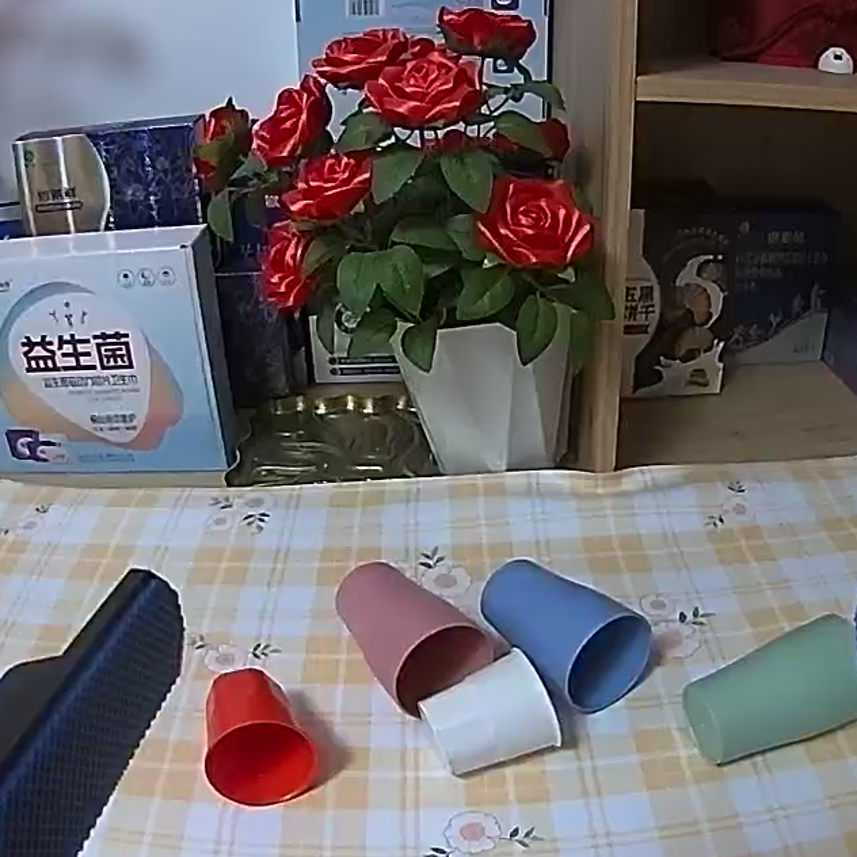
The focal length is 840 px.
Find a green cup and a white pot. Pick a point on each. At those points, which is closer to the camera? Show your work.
Green cup: pixel (802, 688), depth ≈ 43.6 cm
White pot: pixel (492, 412), depth ≈ 70.8 cm
Comparison: 43.6 < 70.8
Closer to the camera: green cup
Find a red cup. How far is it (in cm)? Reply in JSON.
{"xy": [259, 755], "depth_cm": 43.6}
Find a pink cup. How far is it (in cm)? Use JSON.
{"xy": [418, 639], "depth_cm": 46.0}
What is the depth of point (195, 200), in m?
0.800
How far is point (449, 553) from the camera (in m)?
0.646
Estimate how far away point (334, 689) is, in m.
0.507
